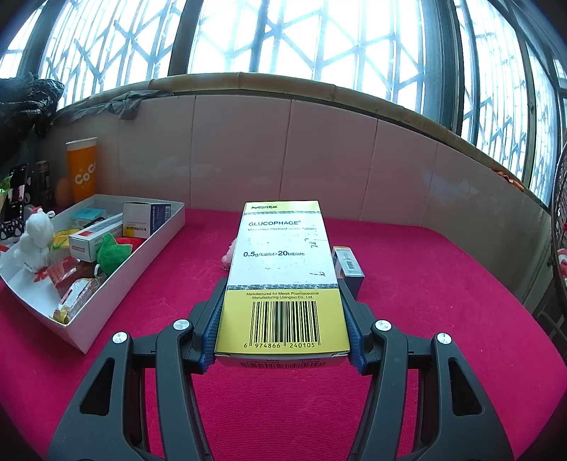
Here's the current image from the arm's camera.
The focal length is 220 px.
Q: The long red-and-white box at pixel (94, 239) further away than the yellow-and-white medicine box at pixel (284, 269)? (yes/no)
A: Yes.
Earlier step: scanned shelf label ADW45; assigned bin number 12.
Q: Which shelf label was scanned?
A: The scanned shelf label was ADW45.
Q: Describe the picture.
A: A gripper holds a medicine box above a bright pink surface, with a white tray of assorted items on the left and large windows behind.
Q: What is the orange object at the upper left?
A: an orange cup
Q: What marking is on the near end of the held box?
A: a black barcode
